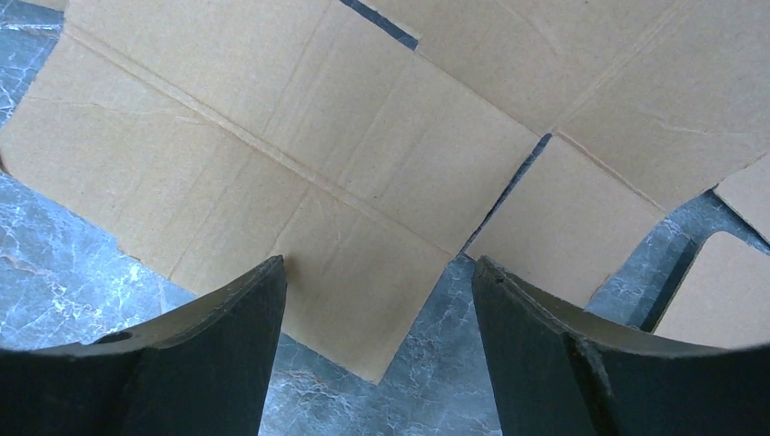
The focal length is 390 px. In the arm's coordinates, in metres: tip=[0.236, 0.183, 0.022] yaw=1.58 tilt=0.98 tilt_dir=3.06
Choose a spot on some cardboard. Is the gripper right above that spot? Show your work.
Cardboard: at (717, 311)
Where the gripper would land: (375, 262)
Error right in the image: about 0.151 m
Error up in the image: about -0.021 m
Image right, in the arm's axes = (cos(yaw), sin(yaw)) = (cos(1.58), sin(1.58)) = (-0.009, 1.000)
Image up, in the arm's axes = (-sin(yaw), cos(yaw)) = (-1.000, -0.009)
Move = error right * image right + error up * image up = 0.151 * (-0.009, 1.000) + (-0.021) * (-1.000, -0.009) = (0.020, 0.151) m
New position = tip + move = (0.236, 0.183) + (0.020, 0.151) = (0.256, 0.334) m
Length of the move = sqrt(0.020^2 + 0.151^2) = 0.152 m
Lined up (within 0.02 m)? 0.152 >= 0.02, so no
